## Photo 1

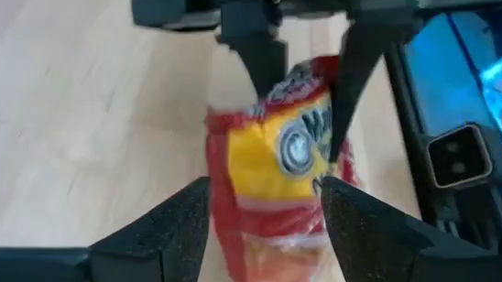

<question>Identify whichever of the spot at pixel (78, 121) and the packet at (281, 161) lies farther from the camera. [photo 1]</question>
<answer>The spot at pixel (78, 121).</answer>
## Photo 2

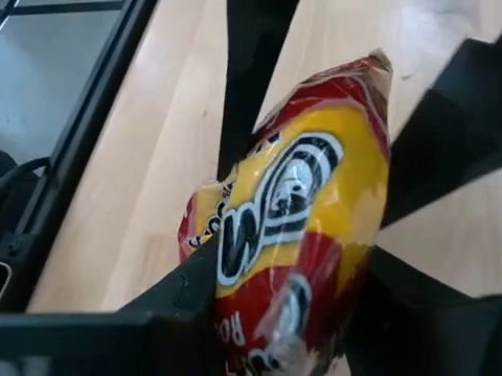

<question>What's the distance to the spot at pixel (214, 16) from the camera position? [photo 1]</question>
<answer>Roughly 16.0 centimetres.</answer>
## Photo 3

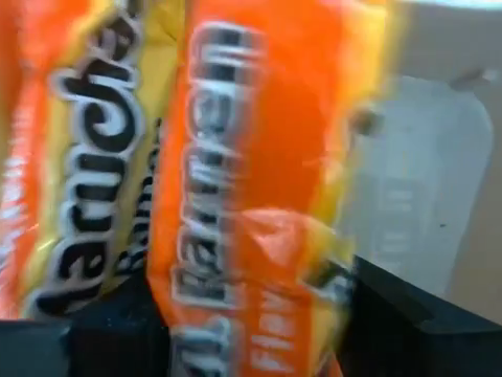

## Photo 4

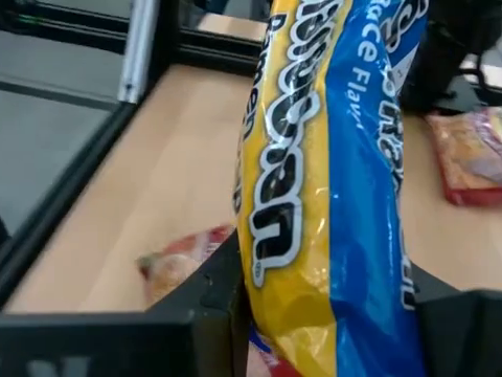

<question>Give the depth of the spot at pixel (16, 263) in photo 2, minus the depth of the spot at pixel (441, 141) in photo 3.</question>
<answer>3.8 centimetres.</answer>
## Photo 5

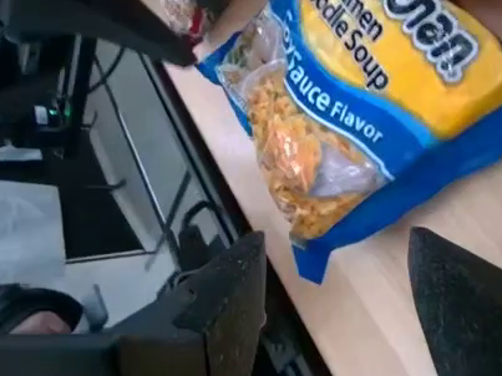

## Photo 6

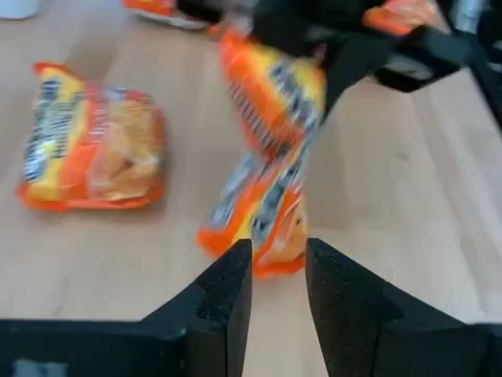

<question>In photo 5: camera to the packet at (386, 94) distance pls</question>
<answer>Roughly 13.9 centimetres.</answer>
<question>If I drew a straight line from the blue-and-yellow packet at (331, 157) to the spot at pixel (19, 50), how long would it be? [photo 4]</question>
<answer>Roughly 233.5 centimetres.</answer>
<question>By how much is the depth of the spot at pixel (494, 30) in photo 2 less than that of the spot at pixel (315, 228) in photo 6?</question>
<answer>7.0 centimetres.</answer>
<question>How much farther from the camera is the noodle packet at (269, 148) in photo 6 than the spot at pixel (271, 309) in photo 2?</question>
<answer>11.9 centimetres.</answer>
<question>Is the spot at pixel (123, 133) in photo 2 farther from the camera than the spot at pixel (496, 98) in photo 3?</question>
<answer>Yes.</answer>
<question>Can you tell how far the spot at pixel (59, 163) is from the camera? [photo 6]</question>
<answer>Roughly 23.3 centimetres.</answer>
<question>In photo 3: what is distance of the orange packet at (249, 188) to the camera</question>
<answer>Roughly 6.1 centimetres.</answer>
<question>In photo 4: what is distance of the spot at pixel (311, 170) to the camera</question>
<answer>Roughly 6.8 centimetres.</answer>
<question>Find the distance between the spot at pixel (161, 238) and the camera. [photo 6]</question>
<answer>Roughly 25.2 centimetres.</answer>
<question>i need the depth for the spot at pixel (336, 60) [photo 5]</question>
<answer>Roughly 15.5 centimetres.</answer>
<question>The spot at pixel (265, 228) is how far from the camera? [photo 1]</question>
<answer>Roughly 12.7 centimetres.</answer>
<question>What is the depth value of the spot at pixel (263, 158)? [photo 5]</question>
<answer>Roughly 18.7 centimetres.</answer>
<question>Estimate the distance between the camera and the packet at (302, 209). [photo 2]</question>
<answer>Roughly 6.5 centimetres.</answer>
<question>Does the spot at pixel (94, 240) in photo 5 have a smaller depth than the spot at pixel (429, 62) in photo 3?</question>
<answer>No.</answer>
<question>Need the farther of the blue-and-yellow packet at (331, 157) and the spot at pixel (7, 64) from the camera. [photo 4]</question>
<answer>The spot at pixel (7, 64).</answer>
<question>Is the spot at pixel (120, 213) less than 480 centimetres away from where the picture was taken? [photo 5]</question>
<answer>Yes.</answer>
